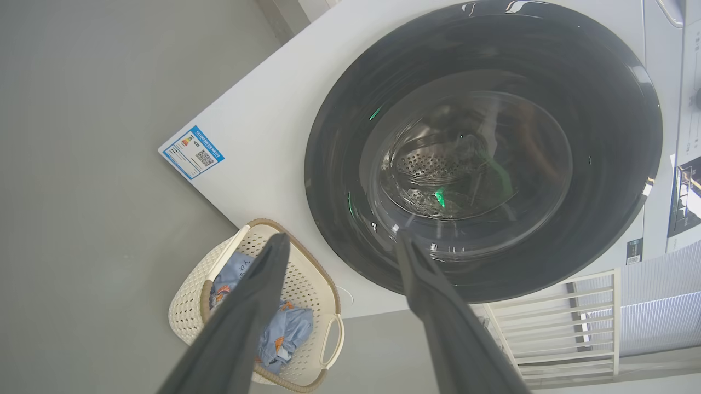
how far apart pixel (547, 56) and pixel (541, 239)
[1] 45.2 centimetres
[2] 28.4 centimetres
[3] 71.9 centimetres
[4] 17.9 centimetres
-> 2
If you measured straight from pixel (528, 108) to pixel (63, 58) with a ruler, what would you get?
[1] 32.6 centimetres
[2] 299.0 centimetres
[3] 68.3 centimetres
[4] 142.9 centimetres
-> 3
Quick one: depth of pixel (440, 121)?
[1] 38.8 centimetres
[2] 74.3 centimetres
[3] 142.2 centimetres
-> 1
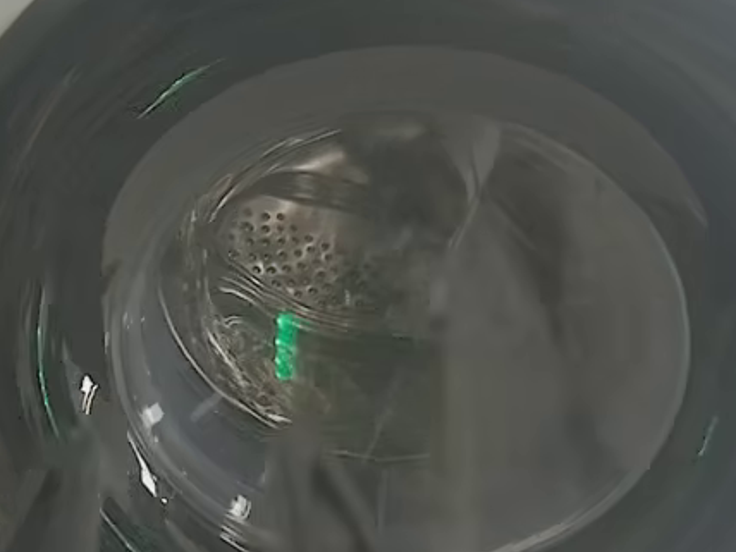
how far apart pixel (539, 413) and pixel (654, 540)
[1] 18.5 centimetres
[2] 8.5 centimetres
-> 2
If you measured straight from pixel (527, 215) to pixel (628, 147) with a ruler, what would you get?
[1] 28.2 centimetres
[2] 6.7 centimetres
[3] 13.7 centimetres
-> 2
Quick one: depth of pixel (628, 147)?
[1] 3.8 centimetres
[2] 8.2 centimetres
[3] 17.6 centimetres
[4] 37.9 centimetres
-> 4
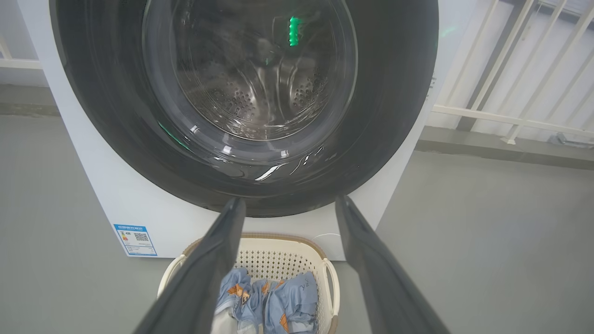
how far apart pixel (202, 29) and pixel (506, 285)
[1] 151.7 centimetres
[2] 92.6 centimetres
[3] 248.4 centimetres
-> 2
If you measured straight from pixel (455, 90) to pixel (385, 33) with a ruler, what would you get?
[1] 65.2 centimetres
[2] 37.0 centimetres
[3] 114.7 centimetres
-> 3
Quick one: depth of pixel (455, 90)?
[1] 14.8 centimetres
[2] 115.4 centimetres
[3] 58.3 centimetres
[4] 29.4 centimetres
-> 2
